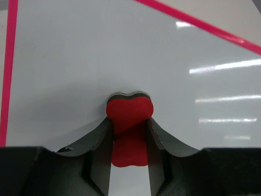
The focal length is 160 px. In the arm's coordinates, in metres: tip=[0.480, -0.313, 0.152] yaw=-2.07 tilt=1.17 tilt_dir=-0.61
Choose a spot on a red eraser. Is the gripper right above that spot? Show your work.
Red eraser: at (129, 109)
Going straight down, the gripper lands at: (129, 118)
Error right in the image ≈ -0.006 m
Error up in the image ≈ 0.004 m
Image right, in the arm's axes = (cos(yaw), sin(yaw)) = (cos(-2.07), sin(-2.07)) = (-0.479, -0.878)
Image up, in the arm's axes = (-sin(yaw), cos(yaw)) = (0.878, -0.479)
Move = error right × image right + error up × image up = -0.006 × (-0.479, -0.878) + 0.004 × (0.878, -0.479) = (0.006, 0.003) m
New position = tip + move = (0.480, -0.313) + (0.006, 0.003) = (0.486, -0.310) m
Length of the move = √(0.006² + 0.003²) = 0.007 m
Lined up (within 0.02 m)? 0.007 < 0.02, so yes
